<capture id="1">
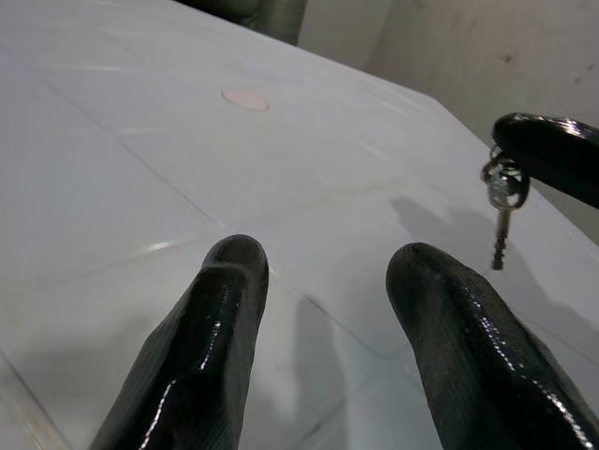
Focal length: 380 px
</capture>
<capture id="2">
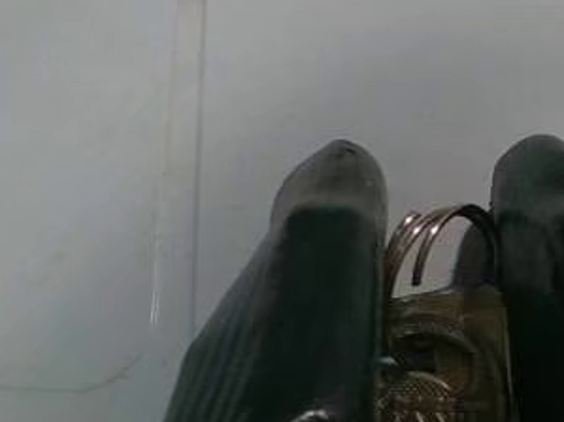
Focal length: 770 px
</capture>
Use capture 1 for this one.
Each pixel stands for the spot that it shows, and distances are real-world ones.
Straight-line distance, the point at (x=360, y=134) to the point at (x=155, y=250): 31.3 cm.
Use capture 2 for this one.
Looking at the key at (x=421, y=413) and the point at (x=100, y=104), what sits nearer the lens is the key at (x=421, y=413).
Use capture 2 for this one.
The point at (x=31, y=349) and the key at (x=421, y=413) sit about 5.4 cm from each other.
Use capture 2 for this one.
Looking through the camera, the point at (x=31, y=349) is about 10.8 cm away.
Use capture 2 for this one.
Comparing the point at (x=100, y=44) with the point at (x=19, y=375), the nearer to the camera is the point at (x=19, y=375).
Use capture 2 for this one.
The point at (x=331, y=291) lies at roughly 6.4 cm from the camera.
